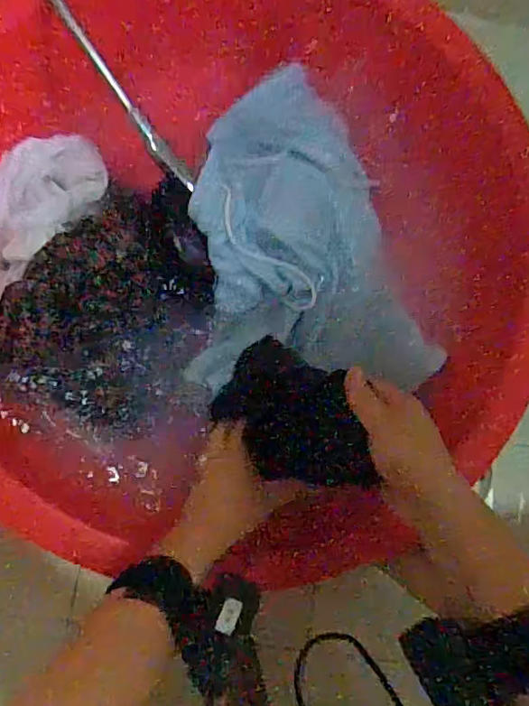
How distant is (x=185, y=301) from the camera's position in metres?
0.64

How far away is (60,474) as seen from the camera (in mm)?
563

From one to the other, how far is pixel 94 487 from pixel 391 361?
373mm

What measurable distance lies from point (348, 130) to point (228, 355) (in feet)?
1.05

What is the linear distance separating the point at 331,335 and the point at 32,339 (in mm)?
353

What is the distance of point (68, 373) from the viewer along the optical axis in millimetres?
595

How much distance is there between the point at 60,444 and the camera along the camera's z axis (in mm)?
576

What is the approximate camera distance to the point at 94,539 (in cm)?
54.2

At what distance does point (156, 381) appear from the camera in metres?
0.62

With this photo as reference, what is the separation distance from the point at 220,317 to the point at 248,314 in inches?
1.38

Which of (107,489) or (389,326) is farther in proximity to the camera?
(389,326)

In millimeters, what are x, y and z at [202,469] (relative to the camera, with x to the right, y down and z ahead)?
(-70, 133, 593)

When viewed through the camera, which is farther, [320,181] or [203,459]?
[320,181]

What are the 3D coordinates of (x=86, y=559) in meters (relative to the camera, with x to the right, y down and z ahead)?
(-0.181, 0.210, 0.530)

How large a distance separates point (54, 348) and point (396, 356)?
40.3 centimetres

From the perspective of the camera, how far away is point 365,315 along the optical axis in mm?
656

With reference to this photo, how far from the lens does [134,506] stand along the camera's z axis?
0.57 m

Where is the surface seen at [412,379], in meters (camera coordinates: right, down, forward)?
(0.177, 0.032, 0.627)

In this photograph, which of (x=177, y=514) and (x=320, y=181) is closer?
(x=177, y=514)

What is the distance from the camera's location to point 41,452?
1.857 ft

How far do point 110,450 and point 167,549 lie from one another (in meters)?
0.13
